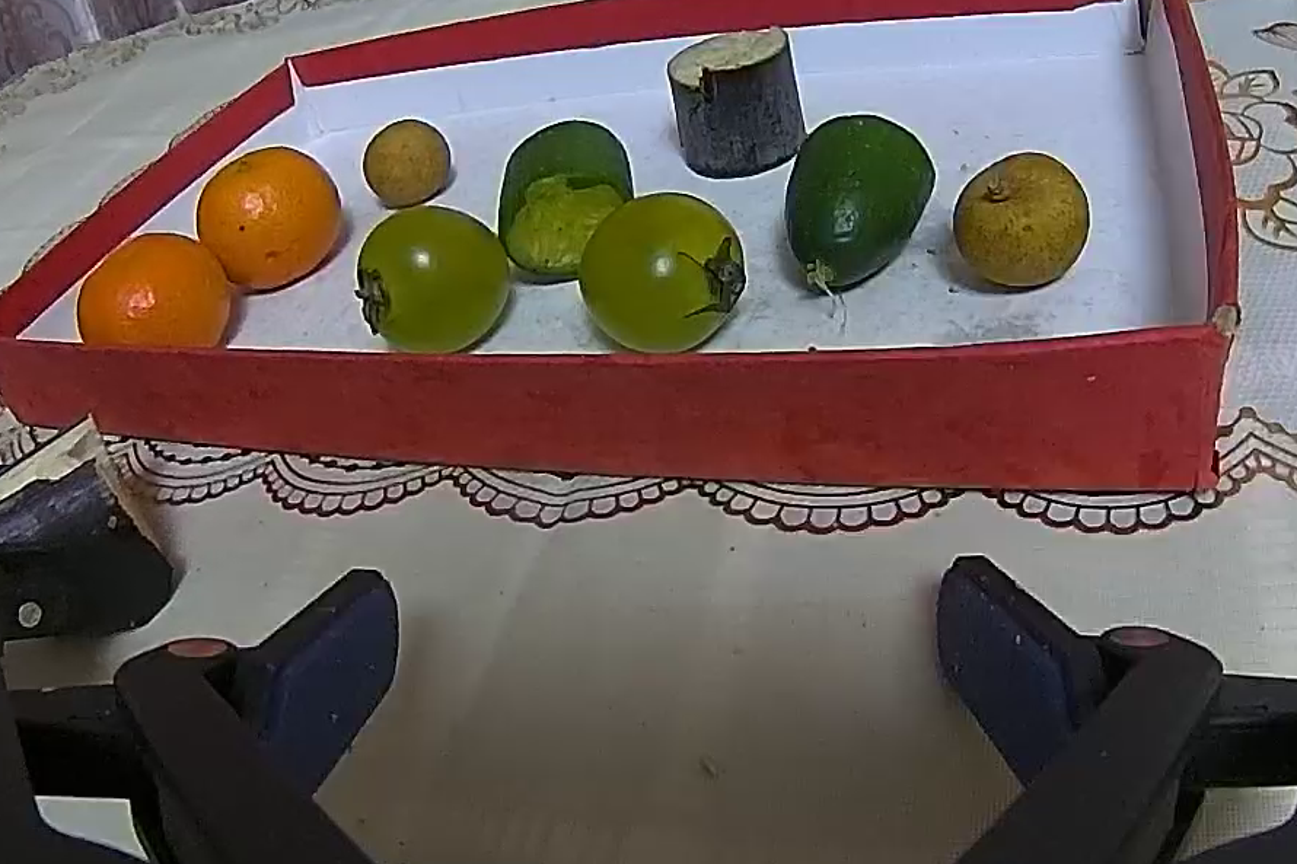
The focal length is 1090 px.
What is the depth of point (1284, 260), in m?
0.21
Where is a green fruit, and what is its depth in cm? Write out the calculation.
Position in the image: (861, 182)
Endpoints: (792, 174), (911, 233)
Size in pixels = sqrt((911 - 792)^2 + (233 - 174)^2) = 133 px
Physical size ≈ 2.9 cm
Distance = focal length * physical size / size in pixels = 1090 * 2.9 / 133 = 23.8 cm
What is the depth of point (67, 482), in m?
0.19
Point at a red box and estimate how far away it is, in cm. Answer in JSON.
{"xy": [1112, 405], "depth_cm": 16.0}
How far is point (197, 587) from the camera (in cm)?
20.6
